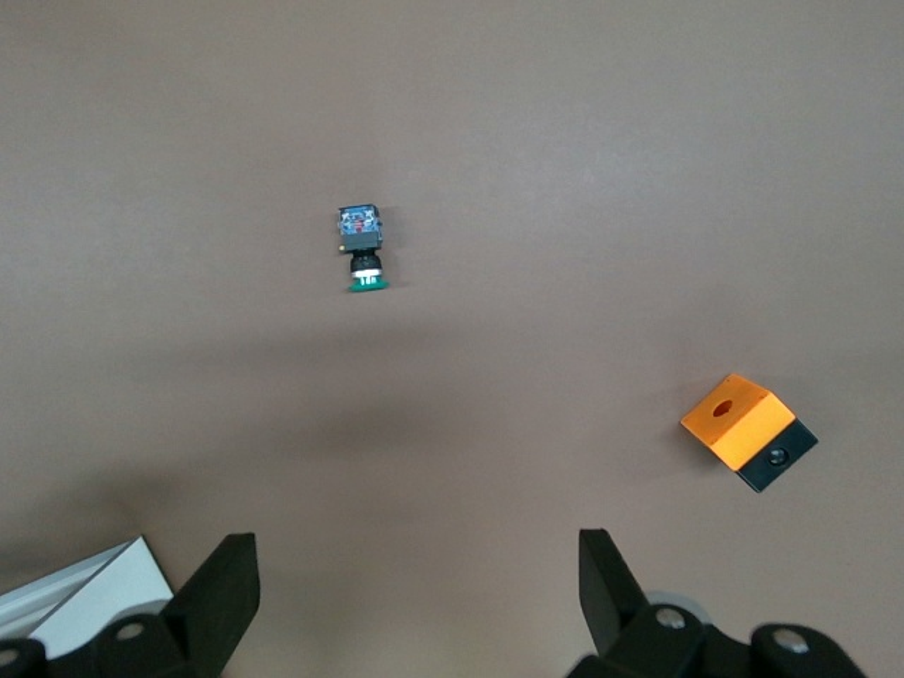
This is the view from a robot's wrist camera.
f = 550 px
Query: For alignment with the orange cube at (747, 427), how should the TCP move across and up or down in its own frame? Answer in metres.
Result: 0.272 metres right, 0.052 metres down.
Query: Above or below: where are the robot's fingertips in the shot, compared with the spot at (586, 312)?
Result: Below.
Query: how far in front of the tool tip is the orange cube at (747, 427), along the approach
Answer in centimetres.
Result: 30.8 centimetres.
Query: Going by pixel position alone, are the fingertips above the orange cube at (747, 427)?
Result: No.
